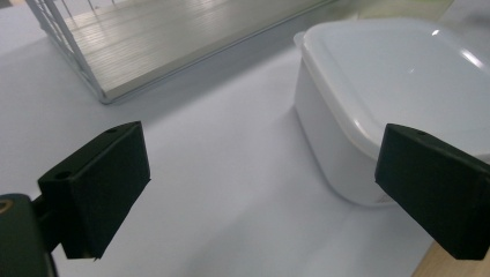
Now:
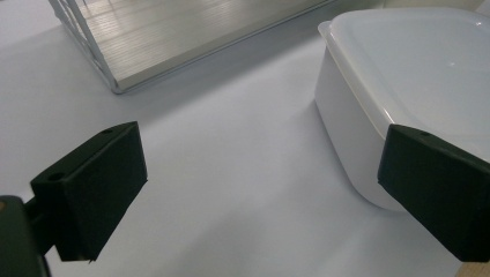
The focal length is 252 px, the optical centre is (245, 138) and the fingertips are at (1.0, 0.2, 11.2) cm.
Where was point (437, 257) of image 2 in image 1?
[408, 248]
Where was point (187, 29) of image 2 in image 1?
[173, 39]
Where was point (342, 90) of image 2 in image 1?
[317, 97]
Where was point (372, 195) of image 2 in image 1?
[348, 193]
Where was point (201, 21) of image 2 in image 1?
[186, 31]
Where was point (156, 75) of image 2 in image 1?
[143, 85]
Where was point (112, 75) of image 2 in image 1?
[100, 86]
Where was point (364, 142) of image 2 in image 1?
[339, 146]
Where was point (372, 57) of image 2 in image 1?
[342, 65]
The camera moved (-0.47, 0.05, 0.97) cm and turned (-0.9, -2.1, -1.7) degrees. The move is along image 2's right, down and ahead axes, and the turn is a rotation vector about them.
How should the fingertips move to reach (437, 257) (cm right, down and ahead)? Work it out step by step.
Match in image 1: (408, 248)
Lens distortion: small
With the camera's turn undone = (408, 248) rotated by (0.9, 2.1, 1.7) degrees = (417, 251)
Shift in x = 417 − 437 = -20 px
Pixels from centre = 417 − 245 = 172 px
Depth = (focal length × move right − pixels from centre × move ahead) ÷ shift = (252 × (-0.47) − 172 × 0.97) ÷ (-20) = (-118.44 − 166.84) ÷ (-20) = -285.28 ÷ (-20) = 14.3 cm
Right of the camera ≈ 11.1 cm
Down from the camera ≈ 6.8 cm
From the fingertips = (right, down, depth) − fingertips = (11.1, 6.8, 14.3) − (1.0, 0.2, 11.2) = (10.1, 6.6, 3.1) cm
Between the fingers? no
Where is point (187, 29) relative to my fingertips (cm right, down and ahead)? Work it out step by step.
Match in image 1: (173, 39)
Lens distortion: small
With the camera's turn undone = (173, 39) rotated by (0.9, 2.1, 1.7) degrees = (185, 33)
Shift in y = 33 − 29 = 4 px, too small to triangulate
Depth ≈ 24.6 cm
Right of the camera ≈ -5.6 cm
Down from the camera ≈ -10.8 cm
From the fingertips = (right, down, depth) − fingertips = (-5.6, -10.8, 24.6) − (1.0, 0.2, 11.2) = (-6.6, -11.0, 13.4) cm
Between the fingers? no
